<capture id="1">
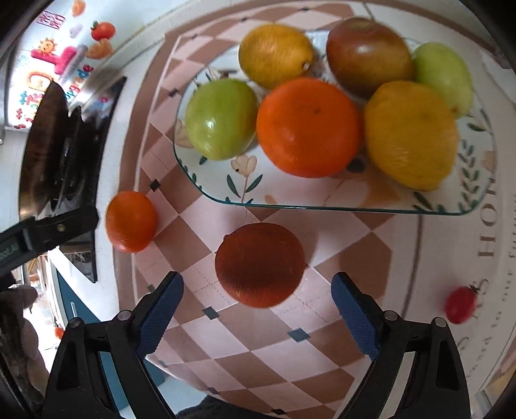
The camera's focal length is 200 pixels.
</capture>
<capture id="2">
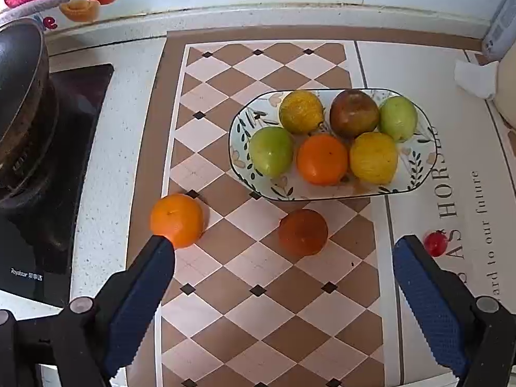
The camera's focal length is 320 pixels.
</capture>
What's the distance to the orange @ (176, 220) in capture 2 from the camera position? Depth: 33.7 centimetres.
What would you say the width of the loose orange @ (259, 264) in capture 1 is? Probably around 5.1 centimetres.
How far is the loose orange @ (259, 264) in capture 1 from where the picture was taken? About 10.3 centimetres.
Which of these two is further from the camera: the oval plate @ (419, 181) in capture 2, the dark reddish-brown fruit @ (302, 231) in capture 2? The oval plate is the more distant one.
